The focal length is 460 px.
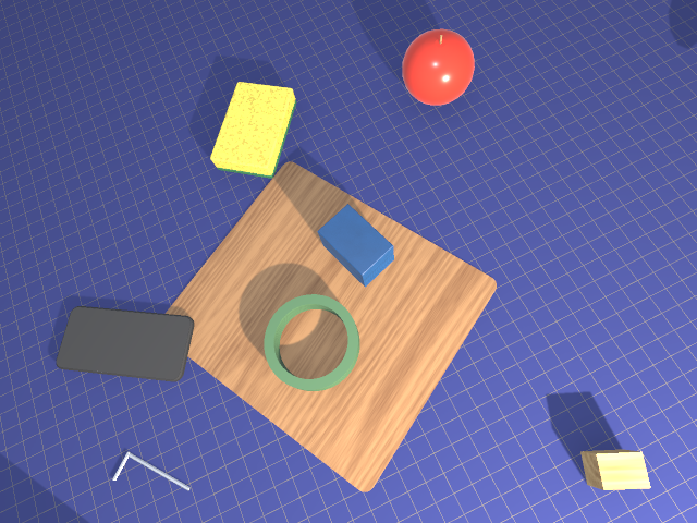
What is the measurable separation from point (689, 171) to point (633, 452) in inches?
12.46

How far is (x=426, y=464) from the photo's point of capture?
444 millimetres

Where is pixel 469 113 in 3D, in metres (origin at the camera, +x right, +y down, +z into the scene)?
(0.148, -0.180, 0.564)

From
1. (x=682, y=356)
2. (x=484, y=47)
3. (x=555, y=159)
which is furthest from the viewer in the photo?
(x=484, y=47)

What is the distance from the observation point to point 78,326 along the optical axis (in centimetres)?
51.6

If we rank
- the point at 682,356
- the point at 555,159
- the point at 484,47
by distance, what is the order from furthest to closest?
the point at 484,47 → the point at 555,159 → the point at 682,356

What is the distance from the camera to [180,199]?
0.566 meters

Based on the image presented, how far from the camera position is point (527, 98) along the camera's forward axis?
1.848 ft

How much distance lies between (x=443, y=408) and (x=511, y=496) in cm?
9.6

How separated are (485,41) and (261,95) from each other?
11.59 inches

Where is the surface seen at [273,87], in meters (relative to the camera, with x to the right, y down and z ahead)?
(-0.092, -0.215, 0.574)

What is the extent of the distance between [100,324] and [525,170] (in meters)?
0.509

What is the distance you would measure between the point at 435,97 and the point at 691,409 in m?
0.407

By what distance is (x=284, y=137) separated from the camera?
575 millimetres

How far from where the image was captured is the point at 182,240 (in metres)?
0.548

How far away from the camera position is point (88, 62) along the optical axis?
0.654 m

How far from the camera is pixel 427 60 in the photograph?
50.9 cm

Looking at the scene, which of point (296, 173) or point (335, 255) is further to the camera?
point (296, 173)

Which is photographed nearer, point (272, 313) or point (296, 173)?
point (272, 313)

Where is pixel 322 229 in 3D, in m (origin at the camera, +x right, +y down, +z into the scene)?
(-0.027, -0.034, 0.483)

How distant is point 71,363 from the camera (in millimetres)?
503

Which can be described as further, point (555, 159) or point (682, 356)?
point (555, 159)

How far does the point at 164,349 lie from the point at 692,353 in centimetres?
53.4
